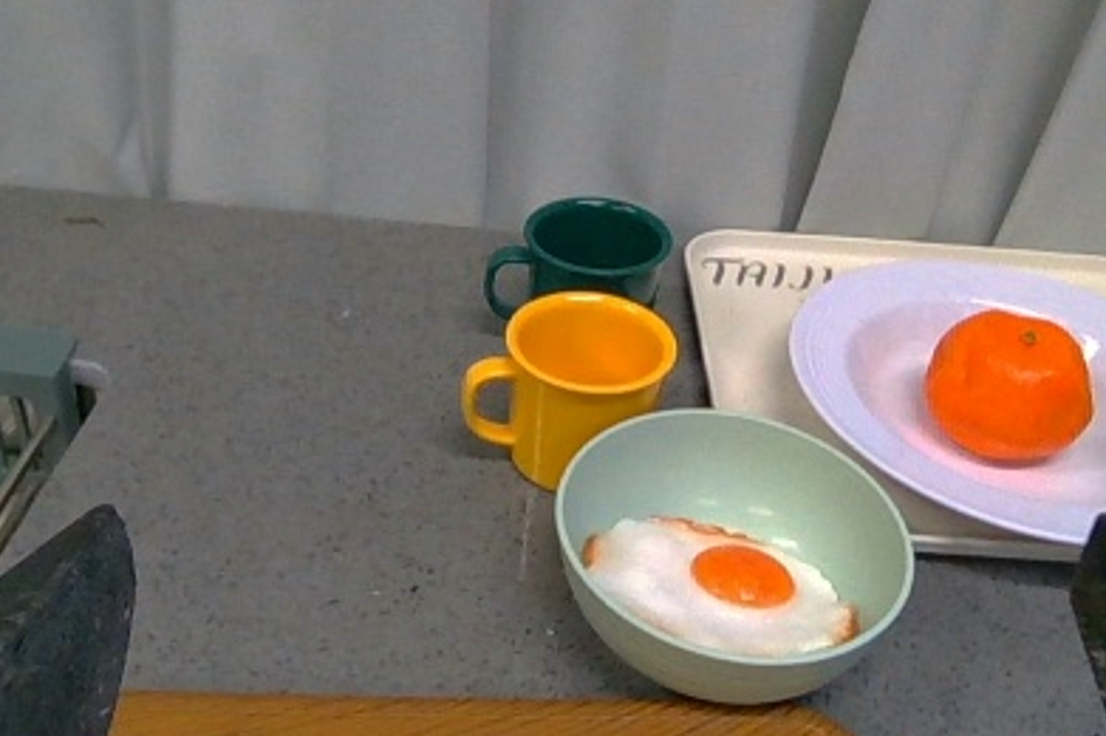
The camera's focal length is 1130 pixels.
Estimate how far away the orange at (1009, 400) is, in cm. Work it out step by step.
True span ~ 7.1 cm
Endpoints: (1009, 312), (1009, 460)
Span in pixels = 460 - 312 = 148 px
Distance from the camera = focal length * true span / span in pixels = 1130 * 7.1 / 148 = 54.2 cm
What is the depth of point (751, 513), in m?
0.474
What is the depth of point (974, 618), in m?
0.466
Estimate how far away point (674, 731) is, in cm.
39.3
